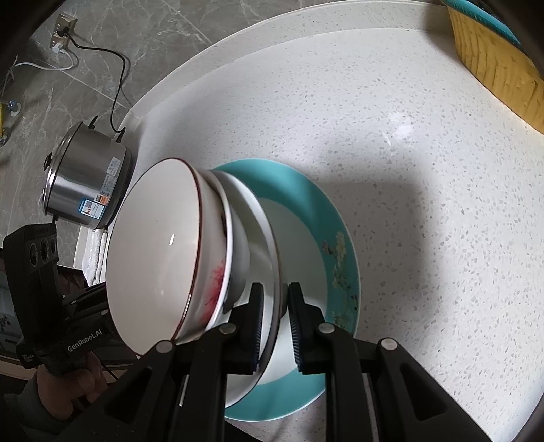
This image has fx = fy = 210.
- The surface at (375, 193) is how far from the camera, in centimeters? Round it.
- Approximately 15 cm.
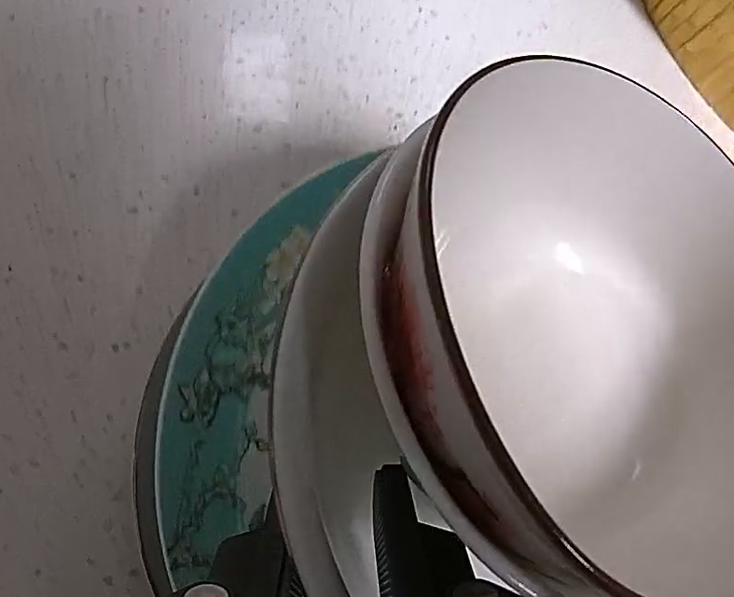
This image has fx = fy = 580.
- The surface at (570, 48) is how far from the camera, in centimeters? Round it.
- Approximately 32 cm.
